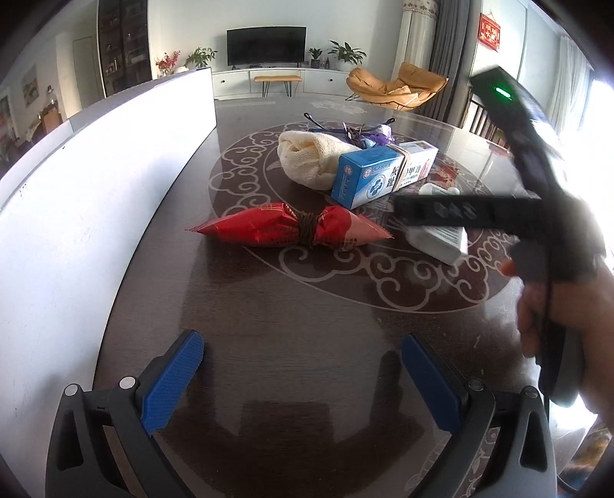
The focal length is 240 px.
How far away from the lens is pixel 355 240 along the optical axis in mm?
147

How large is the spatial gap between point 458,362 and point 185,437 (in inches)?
6.21

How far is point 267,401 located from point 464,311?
13.9cm

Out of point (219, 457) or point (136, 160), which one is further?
point (136, 160)

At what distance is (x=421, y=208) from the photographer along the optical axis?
12.5 centimetres

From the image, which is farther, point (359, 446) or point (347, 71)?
point (347, 71)

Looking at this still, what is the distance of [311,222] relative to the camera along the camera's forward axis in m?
0.152

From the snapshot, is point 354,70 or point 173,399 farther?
point 354,70

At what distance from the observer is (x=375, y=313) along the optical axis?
0.133 meters

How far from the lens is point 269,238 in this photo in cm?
14.6

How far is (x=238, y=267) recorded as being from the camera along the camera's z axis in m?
0.148

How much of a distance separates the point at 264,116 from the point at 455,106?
98.78 inches

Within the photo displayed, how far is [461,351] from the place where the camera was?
11.7 cm

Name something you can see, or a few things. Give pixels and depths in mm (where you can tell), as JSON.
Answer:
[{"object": "cream cloth roll", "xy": [307, 157], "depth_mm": 161}, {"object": "red snack bag", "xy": [291, 230], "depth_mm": 147}, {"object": "long white panel", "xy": [96, 184]}, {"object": "white flat bottle", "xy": [437, 237], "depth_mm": 146}, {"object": "dark patterned table", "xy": [291, 329], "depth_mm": 125}]

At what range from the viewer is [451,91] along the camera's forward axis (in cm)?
154.4

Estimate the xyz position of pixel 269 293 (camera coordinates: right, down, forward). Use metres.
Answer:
(-0.019, 0.016, 0.138)

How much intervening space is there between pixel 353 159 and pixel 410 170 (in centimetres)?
8.4

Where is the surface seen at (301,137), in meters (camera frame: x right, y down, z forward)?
(0.000, -0.096, 0.158)
